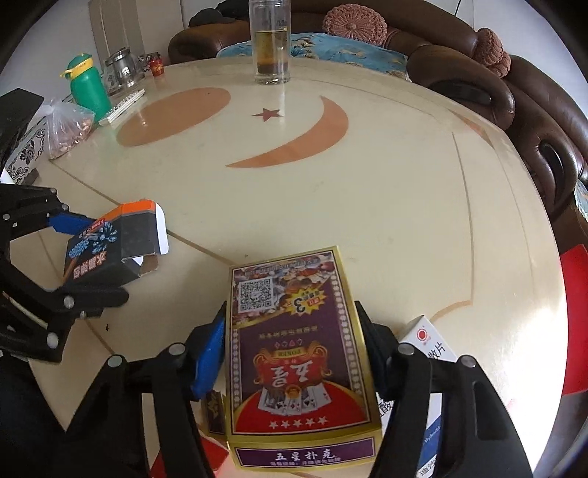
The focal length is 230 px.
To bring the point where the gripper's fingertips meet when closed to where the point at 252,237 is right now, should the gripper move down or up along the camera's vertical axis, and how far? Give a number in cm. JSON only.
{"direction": "up", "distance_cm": 4.4}

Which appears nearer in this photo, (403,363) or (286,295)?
(403,363)

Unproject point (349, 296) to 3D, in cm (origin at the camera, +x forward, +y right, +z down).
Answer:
(9.4, 2.5, 2.1)

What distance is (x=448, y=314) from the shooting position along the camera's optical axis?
0.120m

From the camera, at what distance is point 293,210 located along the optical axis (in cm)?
16.2

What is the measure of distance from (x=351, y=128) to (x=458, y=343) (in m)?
0.235

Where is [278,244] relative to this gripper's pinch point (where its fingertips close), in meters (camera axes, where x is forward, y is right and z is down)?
(0.019, -0.010, -0.039)

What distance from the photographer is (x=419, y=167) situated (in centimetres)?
19.4

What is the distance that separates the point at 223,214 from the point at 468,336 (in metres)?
0.199

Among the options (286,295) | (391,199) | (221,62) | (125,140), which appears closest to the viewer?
(286,295)

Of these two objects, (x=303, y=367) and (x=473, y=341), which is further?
(x=473, y=341)

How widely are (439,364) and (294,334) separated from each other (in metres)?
0.061

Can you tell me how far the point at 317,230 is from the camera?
0.503 feet

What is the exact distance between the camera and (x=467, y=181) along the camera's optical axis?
0.190 meters

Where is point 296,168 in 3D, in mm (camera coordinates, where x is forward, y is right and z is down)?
(186, 4, -68)

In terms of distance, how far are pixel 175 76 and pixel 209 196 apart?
53.8 centimetres

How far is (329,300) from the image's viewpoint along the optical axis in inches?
3.74

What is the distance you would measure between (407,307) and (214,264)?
12.6 cm

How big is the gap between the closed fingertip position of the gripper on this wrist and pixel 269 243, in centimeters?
4.6

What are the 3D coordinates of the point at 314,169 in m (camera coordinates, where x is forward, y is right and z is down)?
(0.186, 0.020, -0.068)

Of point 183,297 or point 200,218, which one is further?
point 200,218

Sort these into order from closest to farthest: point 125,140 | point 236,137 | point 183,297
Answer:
point 183,297, point 236,137, point 125,140

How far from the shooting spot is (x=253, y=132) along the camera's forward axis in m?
0.219

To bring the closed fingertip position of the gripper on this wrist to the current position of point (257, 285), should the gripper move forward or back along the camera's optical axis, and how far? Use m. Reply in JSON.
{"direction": "back", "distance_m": 0.022}

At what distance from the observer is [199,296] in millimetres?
130

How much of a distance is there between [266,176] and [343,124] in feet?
0.415

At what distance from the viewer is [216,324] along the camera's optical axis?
0.303ft
